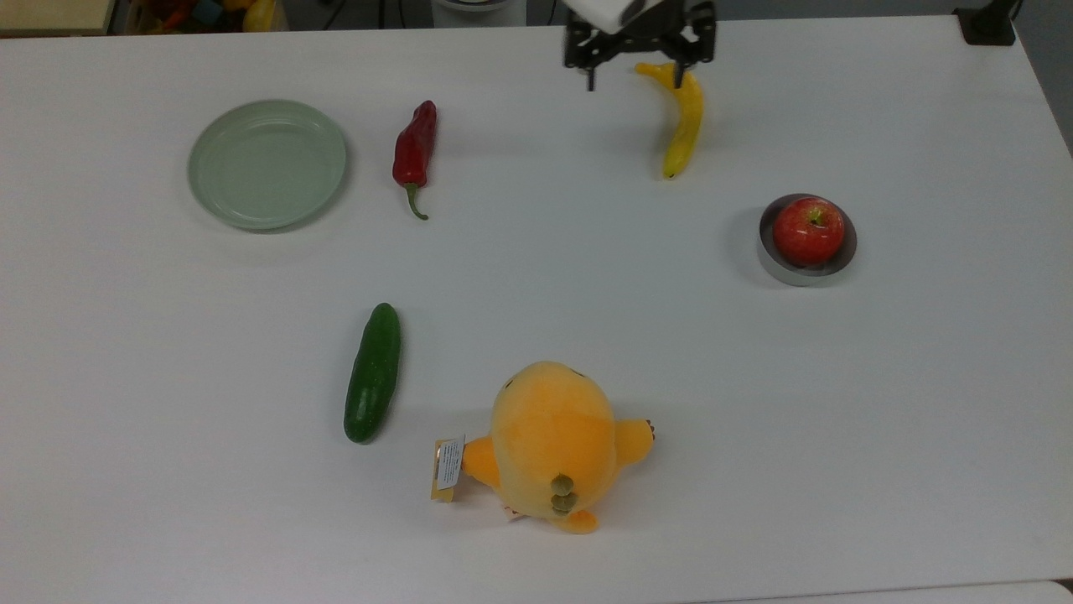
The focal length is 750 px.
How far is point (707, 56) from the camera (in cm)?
76.0
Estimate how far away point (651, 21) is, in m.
0.68
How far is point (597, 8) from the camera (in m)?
0.61
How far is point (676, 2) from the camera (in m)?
0.66
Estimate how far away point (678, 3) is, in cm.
67.0
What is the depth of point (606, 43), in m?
0.76
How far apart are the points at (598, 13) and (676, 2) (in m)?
0.09
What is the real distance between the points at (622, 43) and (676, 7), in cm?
7.0
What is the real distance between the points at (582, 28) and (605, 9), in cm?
11.3
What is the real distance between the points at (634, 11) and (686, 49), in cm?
16.1
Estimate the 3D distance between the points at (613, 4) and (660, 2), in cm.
6.8
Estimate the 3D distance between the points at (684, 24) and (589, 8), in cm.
14.3
